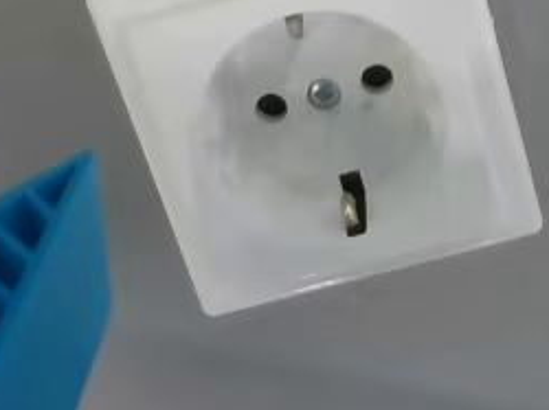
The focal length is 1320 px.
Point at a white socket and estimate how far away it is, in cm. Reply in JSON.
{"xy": [295, 25], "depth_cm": 21.7}
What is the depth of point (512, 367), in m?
0.289
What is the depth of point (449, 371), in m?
0.289
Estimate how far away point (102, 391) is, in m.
0.290
